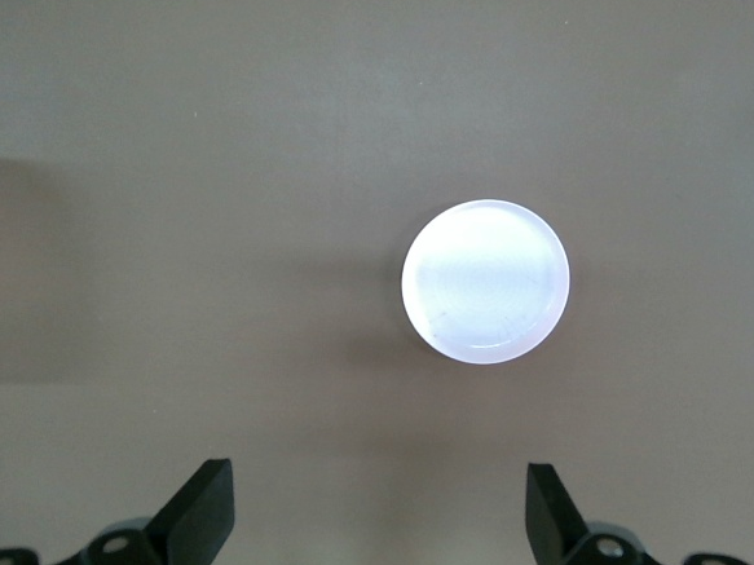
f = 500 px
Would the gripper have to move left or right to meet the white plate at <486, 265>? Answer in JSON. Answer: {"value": "right"}
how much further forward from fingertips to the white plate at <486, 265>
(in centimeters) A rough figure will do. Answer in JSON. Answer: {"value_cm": 41}
